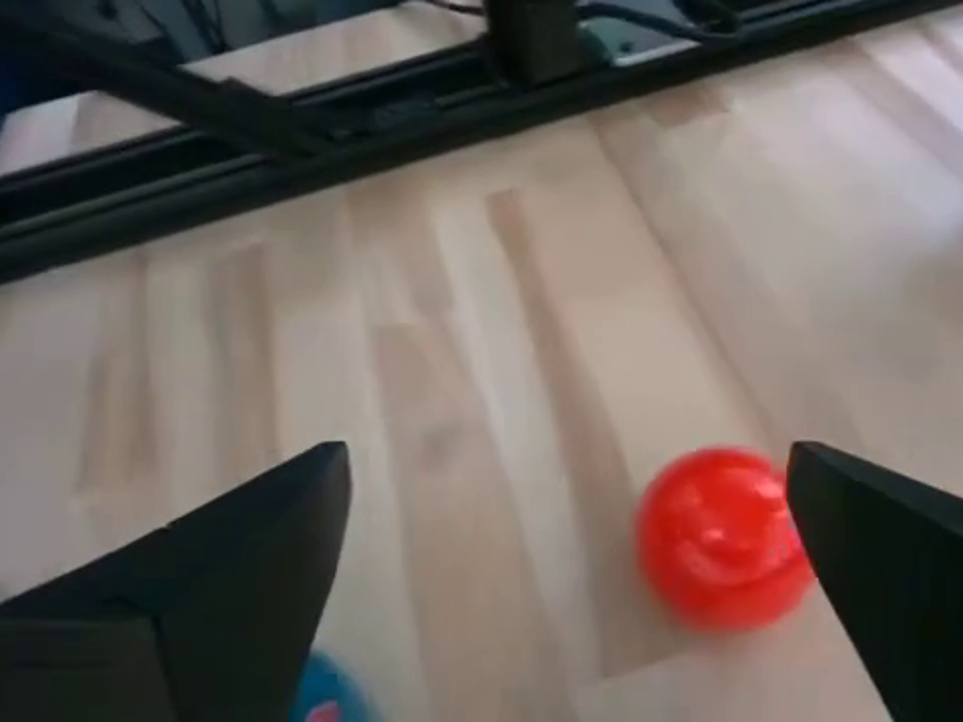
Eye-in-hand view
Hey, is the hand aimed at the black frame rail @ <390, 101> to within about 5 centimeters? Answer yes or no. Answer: no
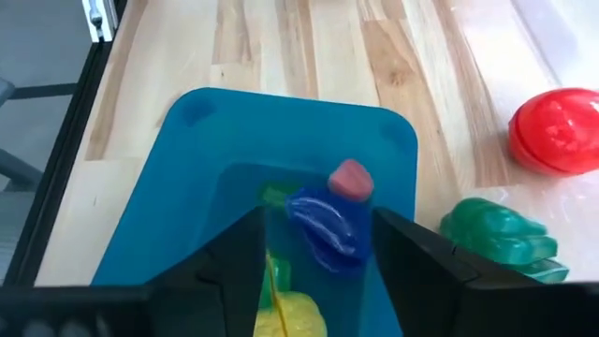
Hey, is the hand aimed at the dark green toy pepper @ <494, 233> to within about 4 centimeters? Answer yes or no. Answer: no
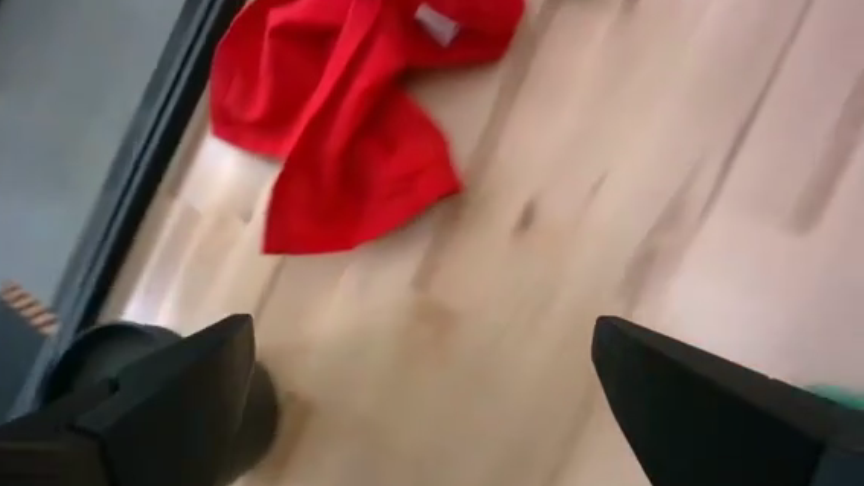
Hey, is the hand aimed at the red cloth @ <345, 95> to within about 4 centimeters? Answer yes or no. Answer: no
